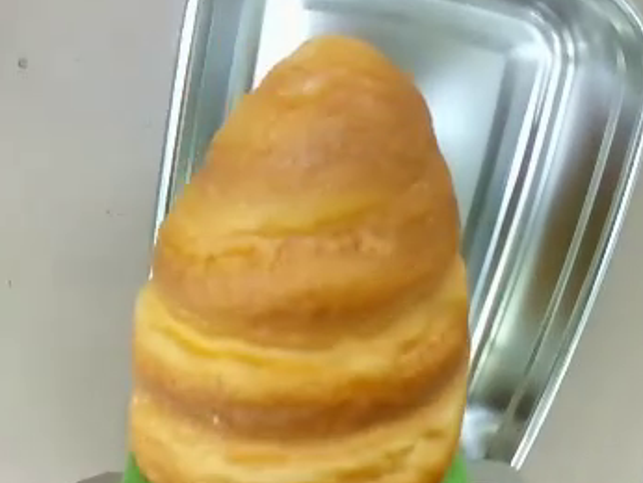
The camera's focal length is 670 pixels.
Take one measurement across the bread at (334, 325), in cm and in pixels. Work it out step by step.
True span ≈ 5.4 cm
Edge pixels: (134, 315), (469, 333)
Span in the image = √((469 - 134)² + (333 - 315)²) = 335 px
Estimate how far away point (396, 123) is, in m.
0.09
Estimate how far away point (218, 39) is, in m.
0.18
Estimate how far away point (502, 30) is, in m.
0.21
